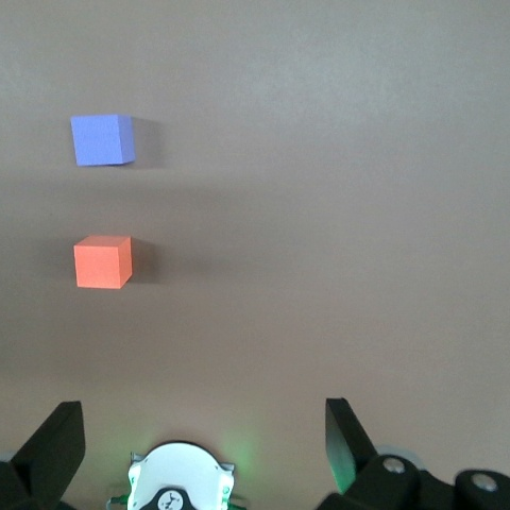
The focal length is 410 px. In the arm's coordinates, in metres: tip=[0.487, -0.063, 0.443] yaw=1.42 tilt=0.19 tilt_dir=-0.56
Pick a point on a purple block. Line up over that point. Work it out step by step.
Purple block: pixel (101, 141)
Where the gripper would land: (244, 209)
Offset right in the image ≈ -0.178 m
Offset up in the image ≈ 0.098 m
Image right, in the arm's axes = (cos(yaw), sin(yaw)) = (cos(1.42), sin(1.42)) = (0.150, 0.989)
Image up, in the arm's axes = (-sin(yaw), cos(yaw)) = (-0.989, 0.150)
Move = offset right * image right + offset up * image up = -0.178 * (0.150, 0.989) + 0.098 * (-0.989, 0.150) = (-0.124, -0.161) m
New position = tip + move = (0.487, -0.063) + (-0.124, -0.161) = (0.363, -0.224) m
Length of the move = sqrt((-0.124)^2 + (-0.161)^2) = 0.203 m
Lined up already (within 0.02 m)? 0.203 >= 0.02, so no
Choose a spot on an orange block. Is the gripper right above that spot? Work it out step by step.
Orange block: pixel (101, 261)
Where the gripper would land: (244, 209)
Offset right in the image ≈ -0.195 m
Offset up in the image ≈ -0.061 m
Image right, in the arm's axes = (cos(yaw), sin(yaw)) = (cos(1.42), sin(1.42)) = (0.150, 0.989)
Image up, in the arm's axes = (-sin(yaw), cos(yaw)) = (-0.989, 0.150)
Move = offset right * image right + offset up * image up = -0.195 * (0.150, 0.989) + (-0.061) * (-0.989, 0.150) = (0.031, -0.202) m
New position = tip + move = (0.487, -0.063) + (0.031, -0.202) = (0.518, -0.265) m
Length of the move = sqrt(0.031^2 + (-0.202)^2) = 0.204 m
Lined up (within 0.02 m)? 0.204 >= 0.02, so no
